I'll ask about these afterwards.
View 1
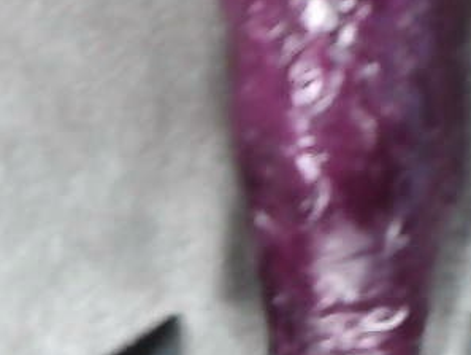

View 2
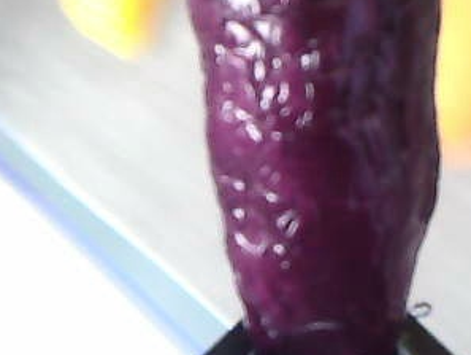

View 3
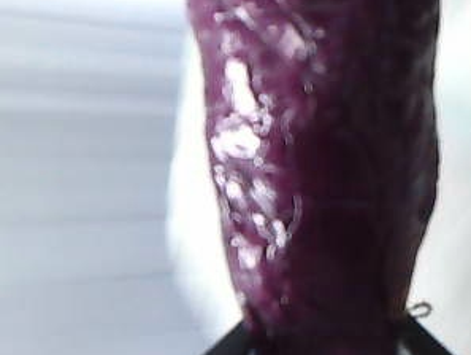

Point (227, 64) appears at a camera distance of 91 millimetres.
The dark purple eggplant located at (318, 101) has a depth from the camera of 89 millimetres.
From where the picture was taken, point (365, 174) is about 94 millimetres away.
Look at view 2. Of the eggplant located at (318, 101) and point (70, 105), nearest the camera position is the eggplant located at (318, 101).
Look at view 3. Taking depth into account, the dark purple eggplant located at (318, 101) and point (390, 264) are 29 millimetres apart.
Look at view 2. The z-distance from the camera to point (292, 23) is 84 millimetres.
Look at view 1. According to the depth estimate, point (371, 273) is 107 millimetres from the camera.
